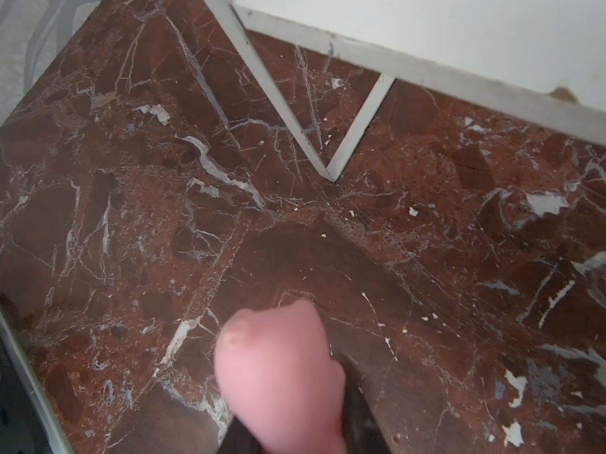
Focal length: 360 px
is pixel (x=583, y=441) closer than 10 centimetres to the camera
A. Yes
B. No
B
